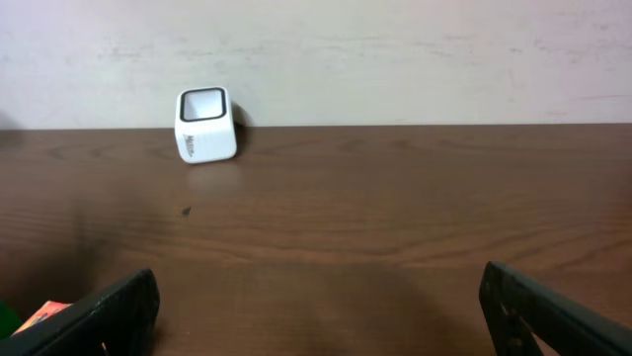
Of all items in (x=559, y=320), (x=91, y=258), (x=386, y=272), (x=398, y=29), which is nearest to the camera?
(x=559, y=320)

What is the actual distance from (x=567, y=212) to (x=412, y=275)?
0.700 ft

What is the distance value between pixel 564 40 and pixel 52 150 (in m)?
0.869

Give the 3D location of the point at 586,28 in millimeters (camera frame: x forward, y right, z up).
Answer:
(474, 407, 221)

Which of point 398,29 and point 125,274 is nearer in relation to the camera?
point 125,274

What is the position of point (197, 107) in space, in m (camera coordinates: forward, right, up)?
(0.506, -0.182, 0.110)

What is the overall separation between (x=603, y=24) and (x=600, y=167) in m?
0.218

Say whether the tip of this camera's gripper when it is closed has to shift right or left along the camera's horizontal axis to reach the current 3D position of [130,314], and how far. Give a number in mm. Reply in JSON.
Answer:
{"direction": "left", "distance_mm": 46}

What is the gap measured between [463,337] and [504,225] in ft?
0.509

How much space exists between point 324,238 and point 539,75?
45.8 cm

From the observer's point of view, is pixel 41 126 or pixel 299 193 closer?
pixel 299 193

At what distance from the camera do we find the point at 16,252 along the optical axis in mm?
349

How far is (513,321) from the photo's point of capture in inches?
3.16

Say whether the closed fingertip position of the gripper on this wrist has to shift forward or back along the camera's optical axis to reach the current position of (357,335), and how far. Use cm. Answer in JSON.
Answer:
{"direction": "forward", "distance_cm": 15.4}

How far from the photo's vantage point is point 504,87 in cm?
53.1

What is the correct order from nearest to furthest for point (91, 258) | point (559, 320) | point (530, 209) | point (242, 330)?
point (559, 320)
point (242, 330)
point (91, 258)
point (530, 209)

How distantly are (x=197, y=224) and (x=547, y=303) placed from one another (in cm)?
35.7

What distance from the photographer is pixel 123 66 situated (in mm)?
578

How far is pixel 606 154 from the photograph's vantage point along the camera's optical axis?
46.4 centimetres

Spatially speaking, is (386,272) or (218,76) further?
(218,76)

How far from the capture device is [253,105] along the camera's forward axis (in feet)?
1.942

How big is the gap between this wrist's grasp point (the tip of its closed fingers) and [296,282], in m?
0.211

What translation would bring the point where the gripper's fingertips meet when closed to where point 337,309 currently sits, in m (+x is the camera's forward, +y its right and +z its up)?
(0.175, 0.021, -0.077)

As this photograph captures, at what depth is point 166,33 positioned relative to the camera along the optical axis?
0.539 m

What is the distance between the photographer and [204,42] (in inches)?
21.29

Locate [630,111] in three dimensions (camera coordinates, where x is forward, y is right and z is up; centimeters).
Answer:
(53.4, 53.3, 11.0)

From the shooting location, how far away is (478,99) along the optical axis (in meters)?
0.546
